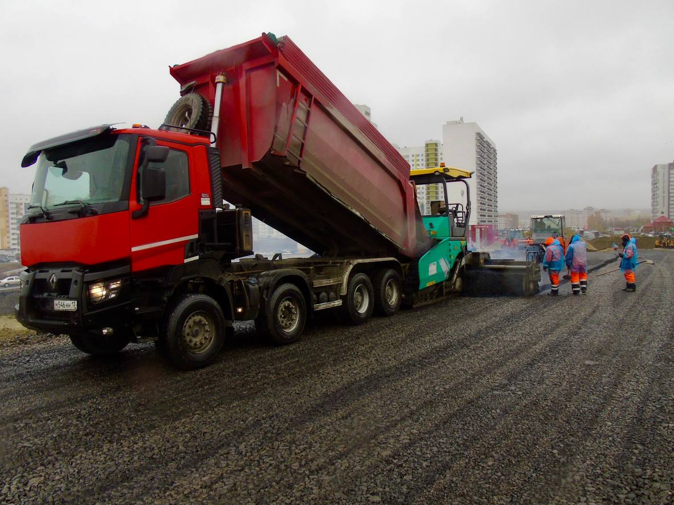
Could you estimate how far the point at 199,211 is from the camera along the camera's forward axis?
497 centimetres

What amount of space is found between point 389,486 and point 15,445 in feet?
8.79

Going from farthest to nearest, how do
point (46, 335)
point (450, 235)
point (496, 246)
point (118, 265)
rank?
point (496, 246)
point (450, 235)
point (46, 335)
point (118, 265)

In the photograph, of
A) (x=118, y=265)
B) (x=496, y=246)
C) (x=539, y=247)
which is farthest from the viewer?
(x=496, y=246)

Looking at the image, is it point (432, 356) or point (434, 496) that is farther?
point (432, 356)

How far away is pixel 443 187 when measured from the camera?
31.8 ft

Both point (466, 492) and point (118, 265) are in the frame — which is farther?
point (118, 265)

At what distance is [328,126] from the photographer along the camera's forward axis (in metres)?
6.23

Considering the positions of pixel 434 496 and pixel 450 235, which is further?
pixel 450 235

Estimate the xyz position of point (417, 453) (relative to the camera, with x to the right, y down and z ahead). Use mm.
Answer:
(523, 1304, 2930)

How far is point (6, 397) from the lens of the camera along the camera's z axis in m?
4.16

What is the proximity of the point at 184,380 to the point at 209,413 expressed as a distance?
954mm

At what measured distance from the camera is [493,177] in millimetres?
76532

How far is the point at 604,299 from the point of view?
30.6 ft

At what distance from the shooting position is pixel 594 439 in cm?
310

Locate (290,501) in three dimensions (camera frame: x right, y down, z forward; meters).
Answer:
(-0.25, 1.35, 2.44)

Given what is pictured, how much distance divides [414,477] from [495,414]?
1.17 meters

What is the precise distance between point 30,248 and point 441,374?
433 cm

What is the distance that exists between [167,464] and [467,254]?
356 inches

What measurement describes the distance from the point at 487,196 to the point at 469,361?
239ft

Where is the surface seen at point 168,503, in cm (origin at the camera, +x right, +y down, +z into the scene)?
(-92, 137, 246)

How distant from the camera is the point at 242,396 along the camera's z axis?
159 inches

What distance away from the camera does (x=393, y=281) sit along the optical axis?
8.28 meters
